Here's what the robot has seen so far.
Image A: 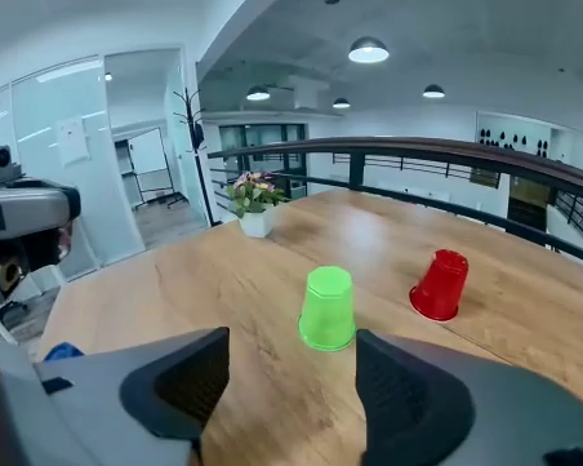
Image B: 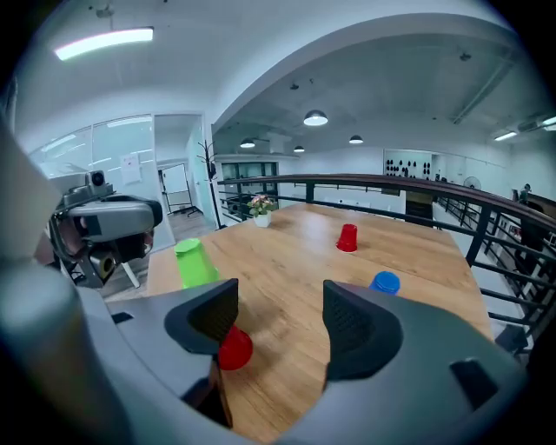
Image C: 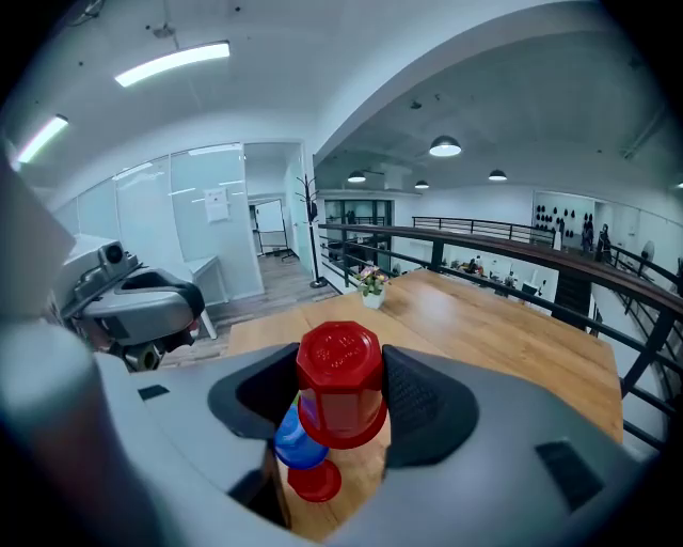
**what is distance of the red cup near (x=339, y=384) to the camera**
0.070 meters.

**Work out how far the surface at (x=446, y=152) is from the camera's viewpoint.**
1.969 meters.

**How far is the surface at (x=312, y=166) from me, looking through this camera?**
2.240 meters.

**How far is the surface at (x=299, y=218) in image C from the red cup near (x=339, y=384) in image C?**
3.147 meters.

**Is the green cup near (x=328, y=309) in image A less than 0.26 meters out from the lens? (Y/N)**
Y.

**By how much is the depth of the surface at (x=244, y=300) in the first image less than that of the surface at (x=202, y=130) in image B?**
1.663 meters.

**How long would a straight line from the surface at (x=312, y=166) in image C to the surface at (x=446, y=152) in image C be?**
2.143 meters.

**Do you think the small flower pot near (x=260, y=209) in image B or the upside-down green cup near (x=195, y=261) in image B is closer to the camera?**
The upside-down green cup.

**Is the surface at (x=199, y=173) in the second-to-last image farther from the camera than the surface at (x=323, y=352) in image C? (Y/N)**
Y.

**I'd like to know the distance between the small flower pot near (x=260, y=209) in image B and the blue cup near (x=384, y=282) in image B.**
0.489 meters.

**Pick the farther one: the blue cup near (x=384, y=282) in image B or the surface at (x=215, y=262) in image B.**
The surface at (x=215, y=262) in image B.

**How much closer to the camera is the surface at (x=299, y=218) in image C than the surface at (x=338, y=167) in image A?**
3.419 meters.

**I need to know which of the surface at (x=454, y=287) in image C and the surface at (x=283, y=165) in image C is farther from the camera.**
The surface at (x=283, y=165) in image C.

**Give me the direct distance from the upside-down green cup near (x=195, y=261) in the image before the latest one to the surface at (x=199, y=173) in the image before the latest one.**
3.160 meters.

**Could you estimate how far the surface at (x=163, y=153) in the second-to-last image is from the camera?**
3.153 meters.

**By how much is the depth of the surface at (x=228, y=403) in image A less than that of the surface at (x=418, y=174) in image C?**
5.147 meters.

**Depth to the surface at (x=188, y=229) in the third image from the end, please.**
2.617 meters.

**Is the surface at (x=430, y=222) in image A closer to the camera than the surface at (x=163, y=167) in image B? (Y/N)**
Y.

